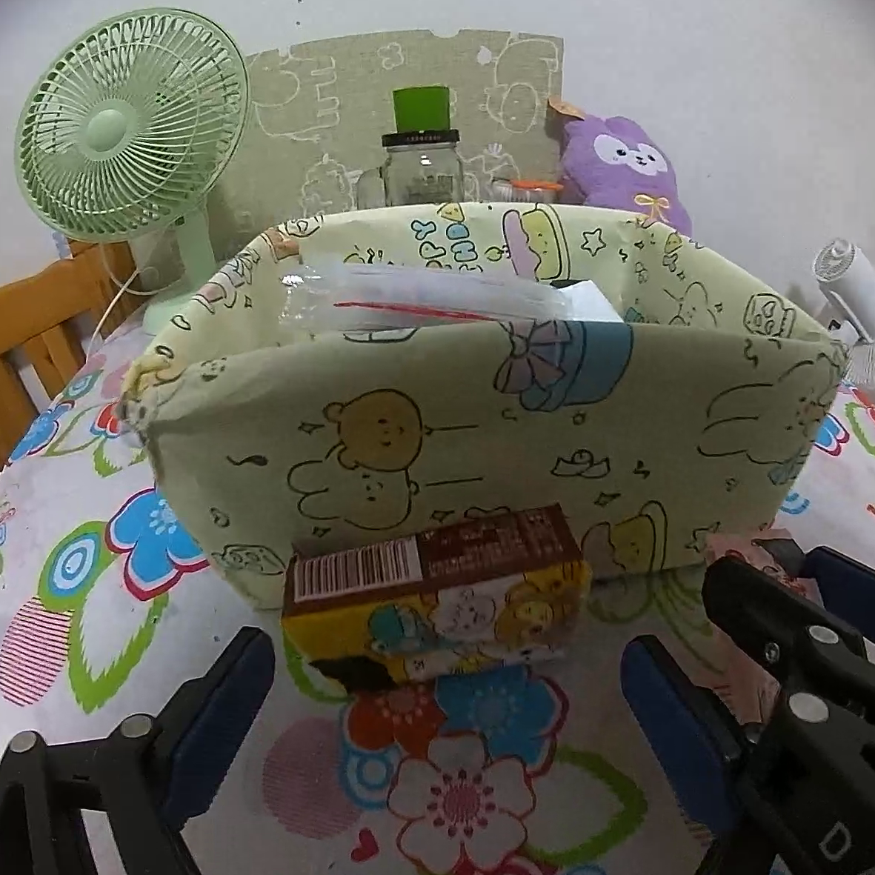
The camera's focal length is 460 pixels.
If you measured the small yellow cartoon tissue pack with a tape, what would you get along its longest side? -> ~73mm
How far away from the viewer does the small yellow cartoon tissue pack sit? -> ~100mm
